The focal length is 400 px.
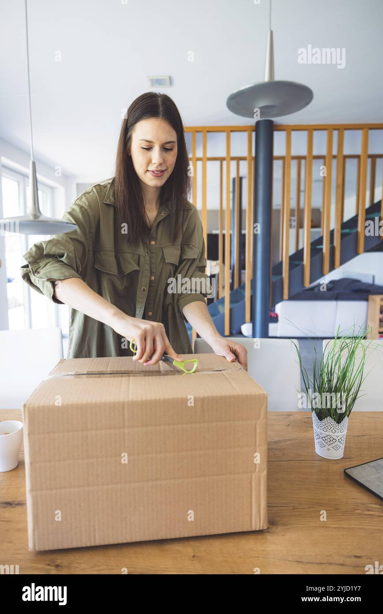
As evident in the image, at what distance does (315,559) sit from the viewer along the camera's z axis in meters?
0.60

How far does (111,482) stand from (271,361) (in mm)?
1029

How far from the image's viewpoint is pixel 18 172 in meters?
5.01

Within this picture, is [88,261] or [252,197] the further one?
[252,197]

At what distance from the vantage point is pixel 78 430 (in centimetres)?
58

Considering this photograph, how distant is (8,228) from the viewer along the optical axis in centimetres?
132

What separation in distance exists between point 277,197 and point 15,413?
7.43 metres

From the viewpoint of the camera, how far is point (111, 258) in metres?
1.19

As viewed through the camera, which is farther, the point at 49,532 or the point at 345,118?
the point at 345,118

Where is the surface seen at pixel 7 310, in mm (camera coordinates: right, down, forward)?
(-2005, 41, 4336)

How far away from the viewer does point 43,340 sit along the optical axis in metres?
1.63

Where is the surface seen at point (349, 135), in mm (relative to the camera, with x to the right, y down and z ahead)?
(1800, -1949, 4523)

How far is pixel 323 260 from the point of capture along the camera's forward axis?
4180 mm

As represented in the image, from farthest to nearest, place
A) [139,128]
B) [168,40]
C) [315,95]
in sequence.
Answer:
[315,95] > [168,40] > [139,128]

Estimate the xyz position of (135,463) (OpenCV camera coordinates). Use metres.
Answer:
(-0.09, 0.24, 0.60)

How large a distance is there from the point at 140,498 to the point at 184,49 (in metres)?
2.77

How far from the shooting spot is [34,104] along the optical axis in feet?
11.4

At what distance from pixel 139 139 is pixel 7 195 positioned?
4315mm

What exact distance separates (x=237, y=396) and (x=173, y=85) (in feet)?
10.2

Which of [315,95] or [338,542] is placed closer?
[338,542]

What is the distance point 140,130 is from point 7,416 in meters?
0.93

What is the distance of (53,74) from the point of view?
2.87 meters

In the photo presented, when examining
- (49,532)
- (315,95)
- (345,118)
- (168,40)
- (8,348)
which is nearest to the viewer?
(49,532)
